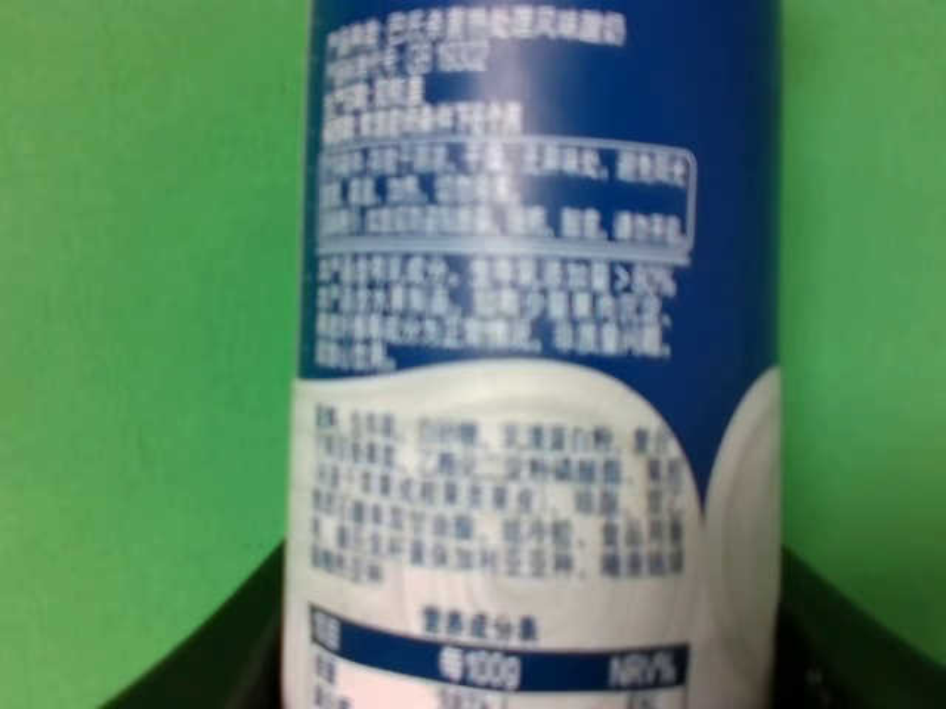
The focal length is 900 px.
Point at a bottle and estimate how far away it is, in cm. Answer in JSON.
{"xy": [540, 355], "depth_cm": 7.3}
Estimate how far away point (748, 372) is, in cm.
7.9
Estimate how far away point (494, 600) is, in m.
0.073
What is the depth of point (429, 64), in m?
0.076
